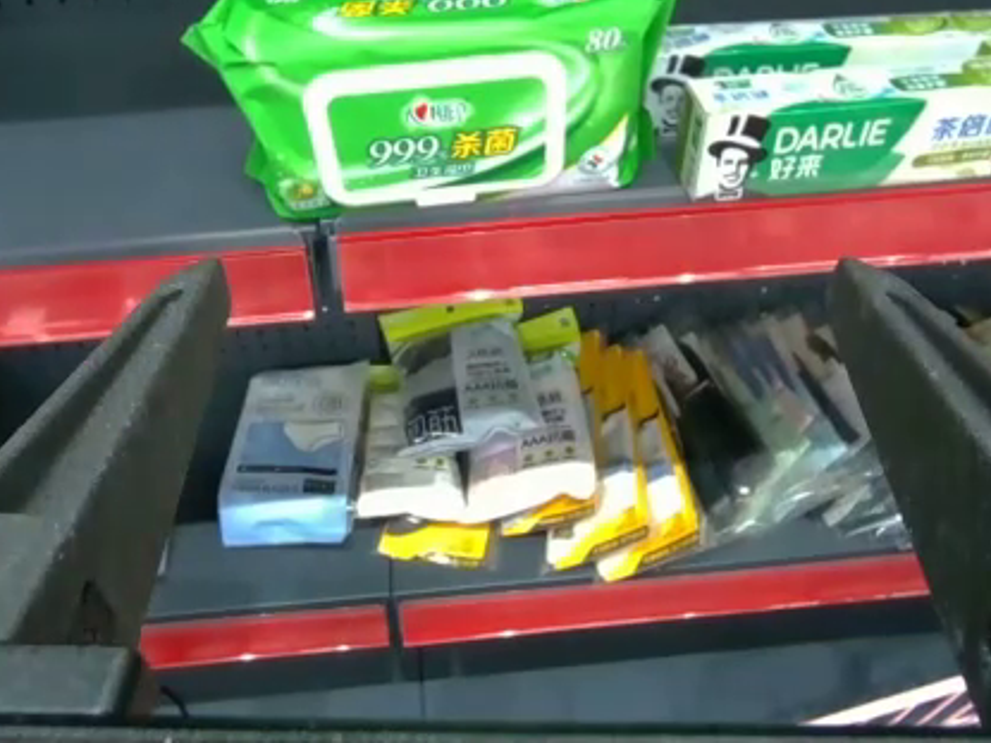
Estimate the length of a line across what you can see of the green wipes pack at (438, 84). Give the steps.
Actual span: about 18.2 cm
Edge pixels: (238, 102), (649, 66)
Span in pixels = sqrt((649 - 238)^2 + (102 - 66)^2) = 413 px
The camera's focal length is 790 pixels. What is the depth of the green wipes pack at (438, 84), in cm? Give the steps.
Distance from the camera = focal length * actual span / span in pixels = 790 * 18.2 / 413 = 34.8 cm
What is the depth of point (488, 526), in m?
0.728
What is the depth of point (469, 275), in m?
0.398
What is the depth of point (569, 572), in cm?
70.4
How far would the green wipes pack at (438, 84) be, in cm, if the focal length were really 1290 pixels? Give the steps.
Distance from the camera = focal length * actual span / span in pixels = 1290 * 18.2 / 413 = 56.8 cm
